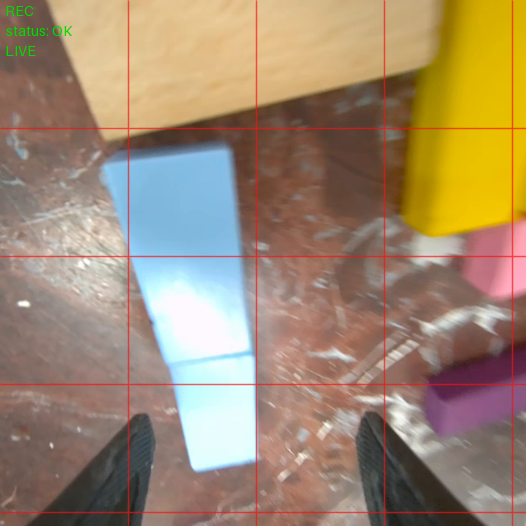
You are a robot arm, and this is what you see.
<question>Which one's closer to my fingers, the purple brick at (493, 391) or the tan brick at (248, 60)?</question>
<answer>The tan brick</answer>
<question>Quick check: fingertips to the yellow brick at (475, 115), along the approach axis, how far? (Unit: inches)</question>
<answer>About 0.7in</answer>
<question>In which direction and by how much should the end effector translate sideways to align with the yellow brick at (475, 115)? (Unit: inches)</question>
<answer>2.2in right</answer>
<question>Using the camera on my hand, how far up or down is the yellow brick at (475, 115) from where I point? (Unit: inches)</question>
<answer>3.4in up</answer>
